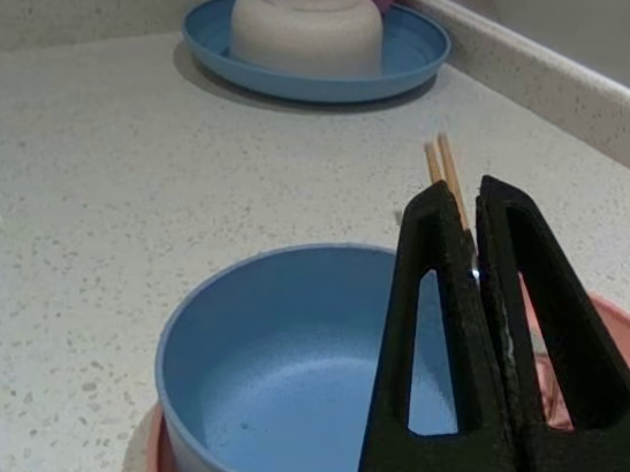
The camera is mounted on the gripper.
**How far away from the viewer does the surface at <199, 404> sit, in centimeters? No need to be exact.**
26 cm.

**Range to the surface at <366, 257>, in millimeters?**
273 mm.

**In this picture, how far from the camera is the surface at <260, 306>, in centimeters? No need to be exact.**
28 cm.

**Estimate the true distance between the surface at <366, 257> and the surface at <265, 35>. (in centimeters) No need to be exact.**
29 cm.

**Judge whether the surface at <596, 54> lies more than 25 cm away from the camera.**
Yep.

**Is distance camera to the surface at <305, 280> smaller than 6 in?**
Nope.

